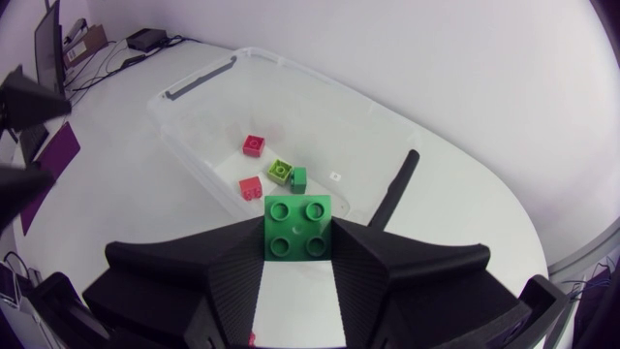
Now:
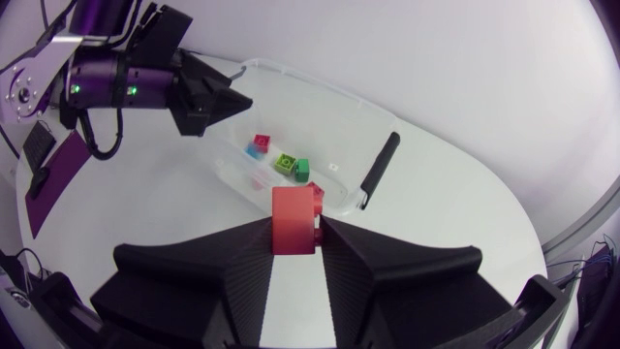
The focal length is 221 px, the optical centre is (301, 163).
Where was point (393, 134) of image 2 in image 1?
[412, 151]
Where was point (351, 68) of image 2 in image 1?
[360, 62]
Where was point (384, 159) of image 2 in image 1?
[401, 187]
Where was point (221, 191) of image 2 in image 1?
[207, 200]
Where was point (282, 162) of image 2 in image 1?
[276, 170]
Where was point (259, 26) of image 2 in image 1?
[259, 13]
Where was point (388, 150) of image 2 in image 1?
[407, 174]
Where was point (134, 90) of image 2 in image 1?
moved
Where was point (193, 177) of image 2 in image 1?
[177, 182]
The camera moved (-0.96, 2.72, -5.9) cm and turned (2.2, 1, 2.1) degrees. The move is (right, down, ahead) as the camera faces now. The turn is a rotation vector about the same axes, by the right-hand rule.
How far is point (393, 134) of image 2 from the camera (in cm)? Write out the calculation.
Same point in image 1: (412, 151)
Lens distortion: too large to triangulate
Estimated depth ≈ 25.4 cm
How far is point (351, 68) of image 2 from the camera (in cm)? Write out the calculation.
Same point in image 1: (360, 62)
Lens distortion: too large to triangulate
Estimated depth ≈ 55.9 cm
